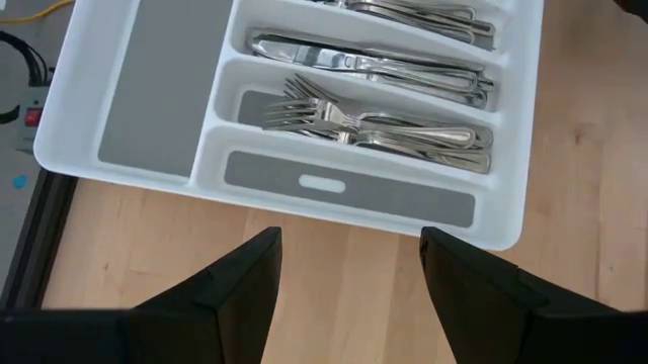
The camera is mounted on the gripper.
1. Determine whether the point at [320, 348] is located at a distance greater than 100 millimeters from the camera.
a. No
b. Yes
b
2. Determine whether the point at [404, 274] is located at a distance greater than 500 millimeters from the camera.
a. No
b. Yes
a
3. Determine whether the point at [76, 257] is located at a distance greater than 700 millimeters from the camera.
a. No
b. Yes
a
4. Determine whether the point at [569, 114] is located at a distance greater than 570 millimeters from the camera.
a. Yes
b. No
b
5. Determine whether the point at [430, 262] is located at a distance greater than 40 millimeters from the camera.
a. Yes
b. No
a
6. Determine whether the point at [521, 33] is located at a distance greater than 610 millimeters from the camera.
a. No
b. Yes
a
